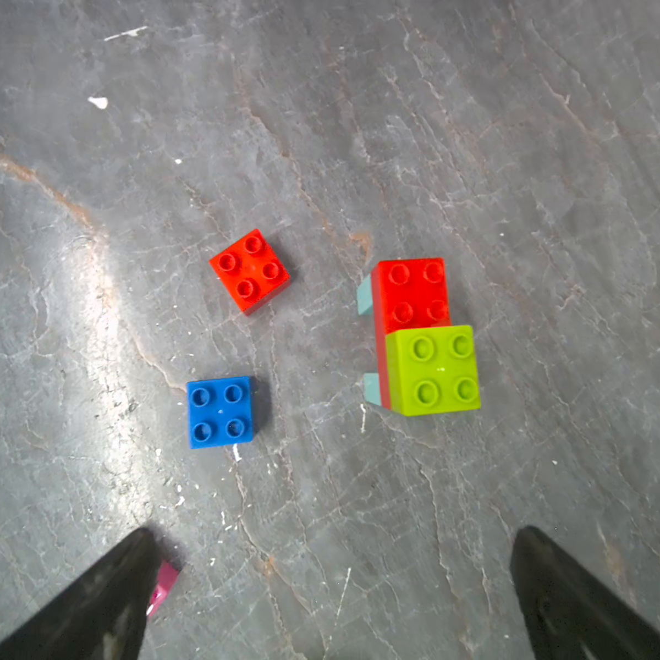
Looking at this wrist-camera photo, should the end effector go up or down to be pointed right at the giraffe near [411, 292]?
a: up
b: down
a
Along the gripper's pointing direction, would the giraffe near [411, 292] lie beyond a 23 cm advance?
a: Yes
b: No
b
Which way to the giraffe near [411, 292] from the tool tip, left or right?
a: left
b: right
b
